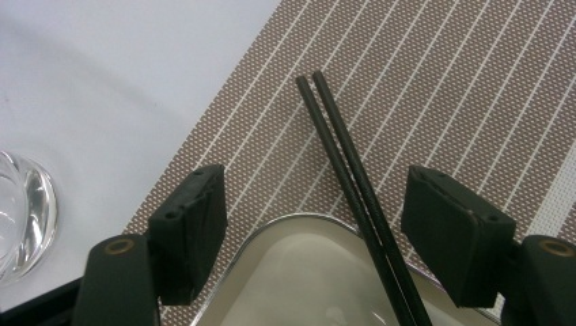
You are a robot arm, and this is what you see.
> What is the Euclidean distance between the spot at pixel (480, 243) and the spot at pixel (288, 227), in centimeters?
8.1
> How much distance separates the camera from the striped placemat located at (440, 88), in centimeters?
14.0
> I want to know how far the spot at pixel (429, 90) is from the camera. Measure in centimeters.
14.0
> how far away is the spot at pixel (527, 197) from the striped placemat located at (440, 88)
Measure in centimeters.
6.1
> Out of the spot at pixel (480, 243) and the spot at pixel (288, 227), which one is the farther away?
spot at pixel (288, 227)
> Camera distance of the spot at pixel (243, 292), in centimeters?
12.9
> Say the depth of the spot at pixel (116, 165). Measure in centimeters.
14.3
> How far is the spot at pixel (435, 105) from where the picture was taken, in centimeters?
13.9
